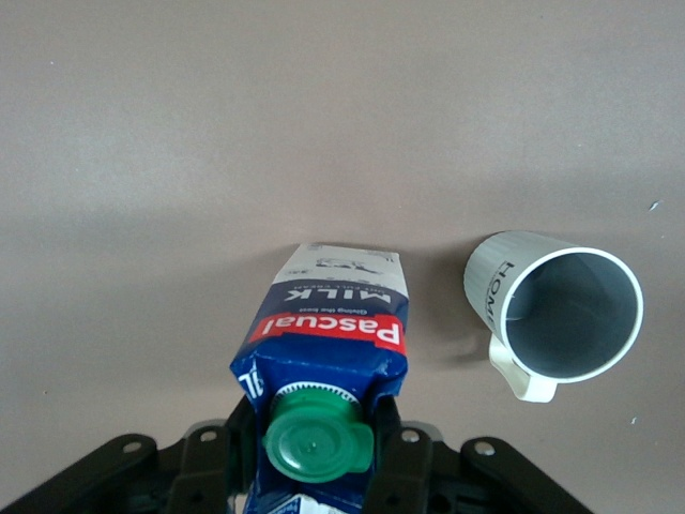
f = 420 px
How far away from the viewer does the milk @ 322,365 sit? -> approx. 13.6cm
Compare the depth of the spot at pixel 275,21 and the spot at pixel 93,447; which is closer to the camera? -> the spot at pixel 275,21
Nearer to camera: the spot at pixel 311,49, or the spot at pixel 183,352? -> the spot at pixel 311,49
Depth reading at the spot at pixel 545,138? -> approx. 31.2cm
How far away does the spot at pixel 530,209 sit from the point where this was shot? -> approx. 32.2cm
